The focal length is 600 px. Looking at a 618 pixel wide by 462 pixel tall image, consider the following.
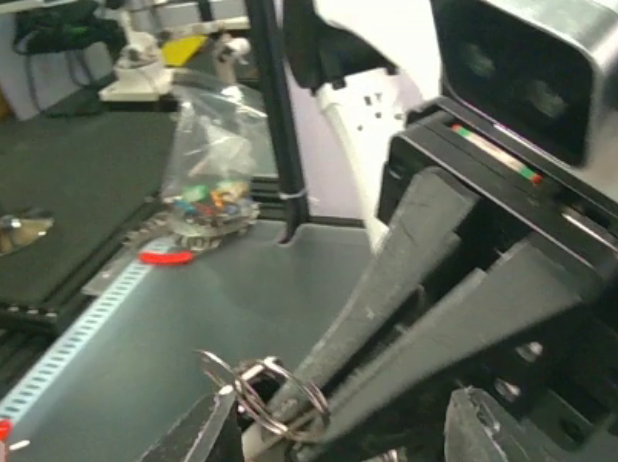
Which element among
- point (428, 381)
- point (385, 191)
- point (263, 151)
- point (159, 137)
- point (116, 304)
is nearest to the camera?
point (428, 381)

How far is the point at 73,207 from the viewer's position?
267.6 centimetres

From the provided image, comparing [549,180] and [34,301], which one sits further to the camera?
[34,301]

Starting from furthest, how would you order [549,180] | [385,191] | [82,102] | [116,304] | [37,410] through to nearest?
[82,102]
[116,304]
[37,410]
[385,191]
[549,180]

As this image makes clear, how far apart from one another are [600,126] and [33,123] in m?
3.96

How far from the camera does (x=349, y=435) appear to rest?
5.34 inches

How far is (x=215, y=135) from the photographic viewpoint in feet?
3.04

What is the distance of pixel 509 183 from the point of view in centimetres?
15.8

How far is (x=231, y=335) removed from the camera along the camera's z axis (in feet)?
2.35

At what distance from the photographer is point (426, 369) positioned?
13.5 cm

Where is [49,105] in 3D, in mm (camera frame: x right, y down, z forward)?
(-1566, -764, 3654)

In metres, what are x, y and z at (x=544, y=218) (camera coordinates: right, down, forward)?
(0.059, -0.003, 0.149)

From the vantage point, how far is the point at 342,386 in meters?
0.14

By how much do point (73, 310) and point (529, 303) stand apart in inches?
29.51

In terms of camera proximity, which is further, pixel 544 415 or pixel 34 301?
pixel 34 301

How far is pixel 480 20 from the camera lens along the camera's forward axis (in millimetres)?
117

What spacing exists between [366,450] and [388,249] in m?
0.05

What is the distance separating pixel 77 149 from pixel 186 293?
2.69 meters

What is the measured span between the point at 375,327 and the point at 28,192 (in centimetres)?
303.3

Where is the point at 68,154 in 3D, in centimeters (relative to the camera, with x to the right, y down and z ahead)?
(-126.1, -40.5, 318.0)

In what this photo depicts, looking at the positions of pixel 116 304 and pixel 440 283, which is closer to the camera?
pixel 440 283

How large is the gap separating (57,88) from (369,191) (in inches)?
142.92

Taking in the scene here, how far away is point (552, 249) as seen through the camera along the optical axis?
142 mm
